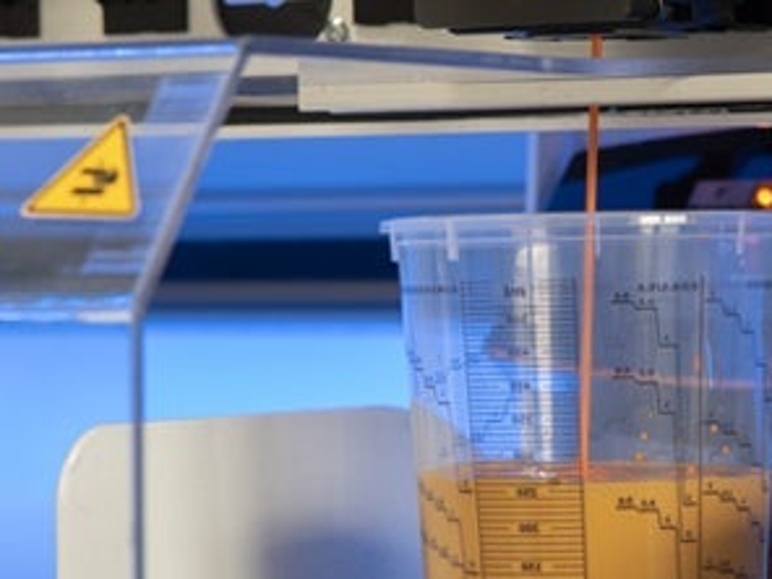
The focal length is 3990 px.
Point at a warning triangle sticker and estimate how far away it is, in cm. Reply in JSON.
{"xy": [92, 181], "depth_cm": 88.4}
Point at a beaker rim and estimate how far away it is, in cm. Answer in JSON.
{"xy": [601, 225], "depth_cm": 99.6}
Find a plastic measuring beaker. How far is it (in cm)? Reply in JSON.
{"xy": [593, 442], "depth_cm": 100.2}
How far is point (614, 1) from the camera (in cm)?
103.8
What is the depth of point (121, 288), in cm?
84.9
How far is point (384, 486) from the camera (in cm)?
114.0
